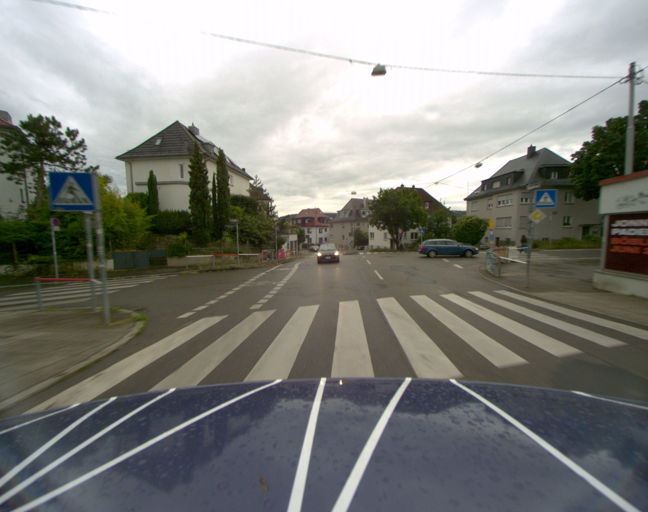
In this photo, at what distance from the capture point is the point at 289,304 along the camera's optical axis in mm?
7267

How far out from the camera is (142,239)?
58.8 ft

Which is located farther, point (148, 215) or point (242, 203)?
point (242, 203)

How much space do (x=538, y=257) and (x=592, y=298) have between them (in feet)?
45.4

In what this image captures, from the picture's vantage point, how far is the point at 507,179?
35543mm

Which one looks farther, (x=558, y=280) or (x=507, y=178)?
(x=507, y=178)

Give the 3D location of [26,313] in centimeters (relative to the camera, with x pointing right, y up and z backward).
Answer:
(-918, -177, -778)

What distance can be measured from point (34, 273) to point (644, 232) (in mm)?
25256

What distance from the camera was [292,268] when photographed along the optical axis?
16.7 meters

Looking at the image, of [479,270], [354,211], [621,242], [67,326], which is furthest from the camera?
[354,211]

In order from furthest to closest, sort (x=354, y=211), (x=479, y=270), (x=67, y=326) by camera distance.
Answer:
(x=354, y=211) → (x=479, y=270) → (x=67, y=326)

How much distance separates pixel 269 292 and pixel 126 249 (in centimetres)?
1258

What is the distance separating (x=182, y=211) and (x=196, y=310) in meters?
15.1

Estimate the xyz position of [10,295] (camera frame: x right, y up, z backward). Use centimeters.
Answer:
(-1302, -165, -1049)

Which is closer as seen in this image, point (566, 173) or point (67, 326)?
point (67, 326)

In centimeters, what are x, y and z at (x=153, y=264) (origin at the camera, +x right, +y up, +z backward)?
(-1152, -55, -1703)

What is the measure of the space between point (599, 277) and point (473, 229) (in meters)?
27.9

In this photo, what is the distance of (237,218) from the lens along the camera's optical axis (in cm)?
2105

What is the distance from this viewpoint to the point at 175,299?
885 centimetres

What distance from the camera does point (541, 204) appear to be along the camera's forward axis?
836 centimetres

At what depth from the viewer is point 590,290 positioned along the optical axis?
26.5 feet

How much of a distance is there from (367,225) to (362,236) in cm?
633

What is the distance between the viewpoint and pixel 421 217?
1440 inches
